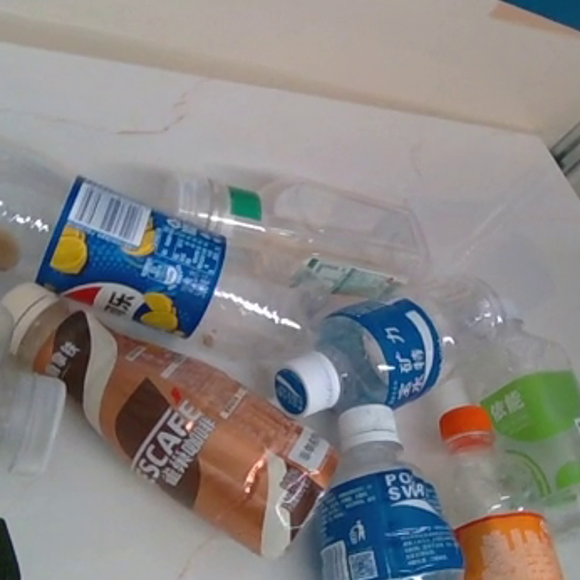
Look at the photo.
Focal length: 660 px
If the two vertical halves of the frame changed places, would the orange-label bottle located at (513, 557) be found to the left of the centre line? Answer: yes
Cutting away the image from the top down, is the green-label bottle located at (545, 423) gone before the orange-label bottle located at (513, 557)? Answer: yes
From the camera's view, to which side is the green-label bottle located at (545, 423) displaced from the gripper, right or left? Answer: right
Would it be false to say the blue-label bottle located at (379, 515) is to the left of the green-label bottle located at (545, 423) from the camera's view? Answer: no
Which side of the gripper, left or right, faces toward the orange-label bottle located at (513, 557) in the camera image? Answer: right
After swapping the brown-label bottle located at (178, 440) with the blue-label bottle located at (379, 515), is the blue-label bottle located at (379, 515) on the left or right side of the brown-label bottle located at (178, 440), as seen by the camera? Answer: left
